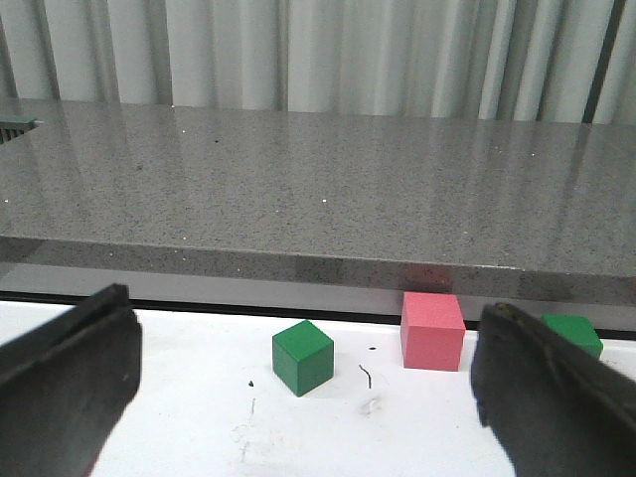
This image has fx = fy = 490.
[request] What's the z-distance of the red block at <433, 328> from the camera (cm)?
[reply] Approximately 51.8 centimetres.
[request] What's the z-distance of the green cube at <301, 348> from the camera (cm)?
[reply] Approximately 50.2 centimetres.
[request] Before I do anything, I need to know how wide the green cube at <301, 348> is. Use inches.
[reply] Approximately 2.9 inches.
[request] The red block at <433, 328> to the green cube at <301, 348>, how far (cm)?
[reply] Approximately 14.2 centimetres.
